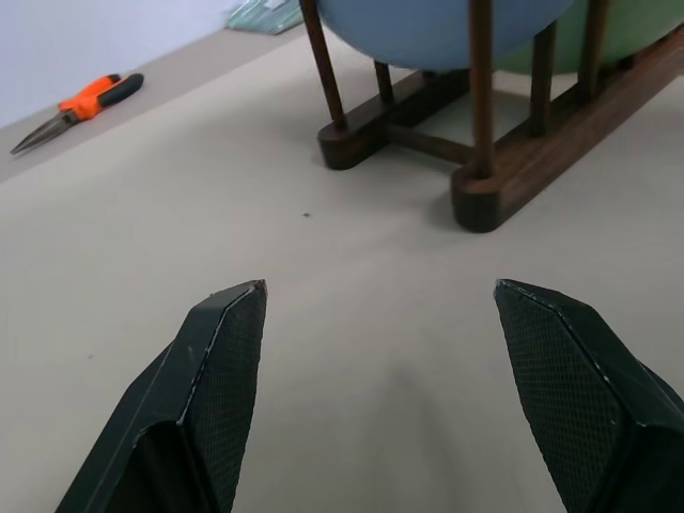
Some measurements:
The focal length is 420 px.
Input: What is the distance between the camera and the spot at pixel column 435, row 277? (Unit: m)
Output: Roughly 0.163 m.
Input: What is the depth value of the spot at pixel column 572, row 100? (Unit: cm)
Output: Estimated at 20.1 cm.
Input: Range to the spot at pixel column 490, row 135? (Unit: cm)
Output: I'd estimate 16.4 cm.
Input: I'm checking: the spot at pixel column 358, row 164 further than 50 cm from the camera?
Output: no
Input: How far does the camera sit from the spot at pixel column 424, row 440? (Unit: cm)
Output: The spot at pixel column 424, row 440 sits about 11.4 cm away.
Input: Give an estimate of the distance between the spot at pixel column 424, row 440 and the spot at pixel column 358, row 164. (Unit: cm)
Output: ~16.5 cm
